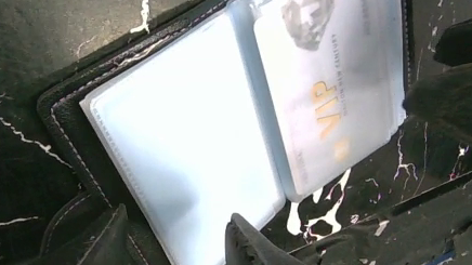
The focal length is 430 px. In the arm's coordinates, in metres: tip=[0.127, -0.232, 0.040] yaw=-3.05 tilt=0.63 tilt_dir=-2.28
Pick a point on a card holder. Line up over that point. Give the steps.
Card holder: at (75, 136)
Going straight down, the gripper lands at: (160, 205)
Gap right in the picture ≈ -0.026 m
Gap up in the picture ≈ 0.028 m
Picture right, in the arm's axes = (cos(yaw), sin(yaw)) = (cos(-3.05), sin(-3.05)) = (-0.996, -0.091)
Picture up, in the arm's axes = (-sin(yaw), cos(yaw)) = (0.091, -0.996)
Move = gap right · picture right + gap up · picture up = -0.026 · (-0.996, -0.091) + 0.028 · (0.091, -0.996) = (0.028, -0.026) m
Goal = tip + move = (0.127, -0.232) + (0.028, -0.026) = (0.155, -0.258) m
Length of the move = √(0.028² + (-0.026)²) = 0.038 m
Lined up to begin with (within 0.02 m)? 0.038 ≥ 0.02, so no
